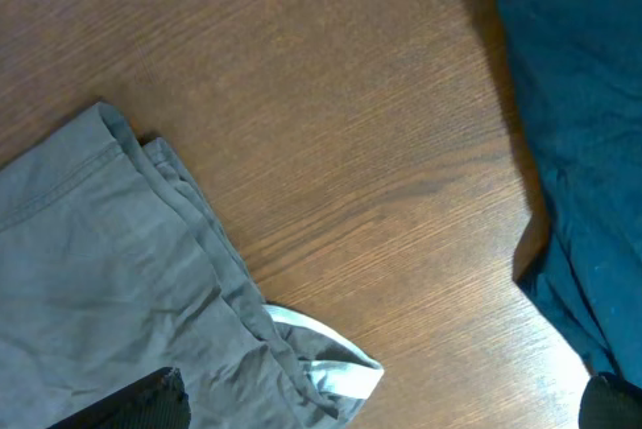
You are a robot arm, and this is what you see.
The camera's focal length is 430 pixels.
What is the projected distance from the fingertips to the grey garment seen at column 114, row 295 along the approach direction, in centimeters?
21cm from the fingertips.
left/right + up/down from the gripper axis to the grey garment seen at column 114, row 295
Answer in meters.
Go 0.21m left and 0.11m down.
